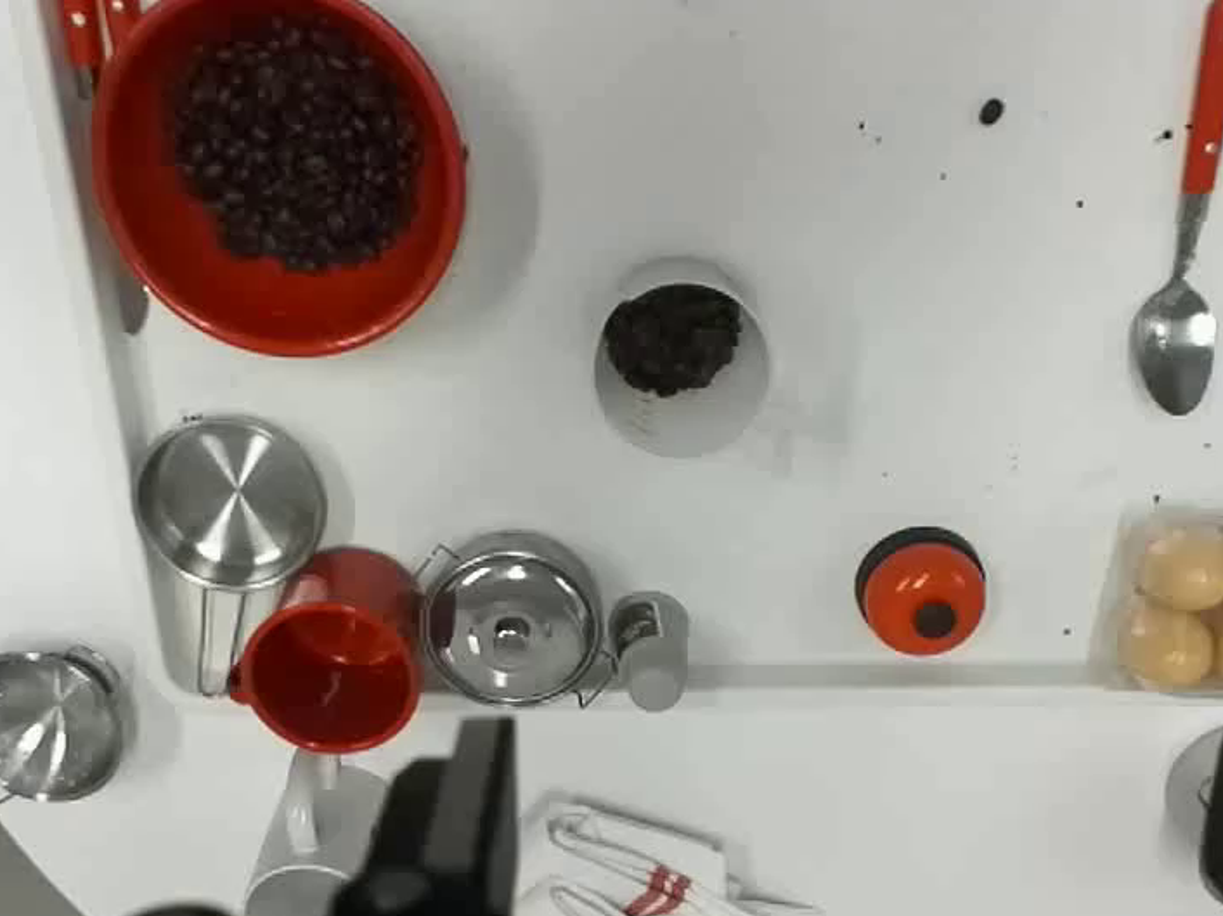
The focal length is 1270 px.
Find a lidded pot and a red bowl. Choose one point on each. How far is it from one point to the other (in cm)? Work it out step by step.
Lidded pot: pixel (510, 620), depth ≈ 69.2 cm
Red bowl: pixel (236, 298), depth ≈ 62.6 cm
Difference in the image plane ≈ 20.4 cm
Depth difference = 69.2 - 62.6 = 6.6 cm
Straight-line distance = sqrt(difference in the image plane^2 + depth difference^2) = sqrt(20.4^2 + 6.6^2) = 21.4 cm
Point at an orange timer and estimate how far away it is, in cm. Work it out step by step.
Position in the image: (922, 594)
Opposite edges: (854, 591), (986, 591)
Span in the image = 986 - 854 = 132 px
Physical span ≈ 7.0 cm
Distance = focal length * physical span / span in the image = 1270 * 7.0 / 132 = 67.3 cm
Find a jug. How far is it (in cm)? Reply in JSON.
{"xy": [690, 414], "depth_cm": 67.2}
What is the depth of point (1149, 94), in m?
0.598
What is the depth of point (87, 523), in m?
0.711
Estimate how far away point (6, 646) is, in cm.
75.1
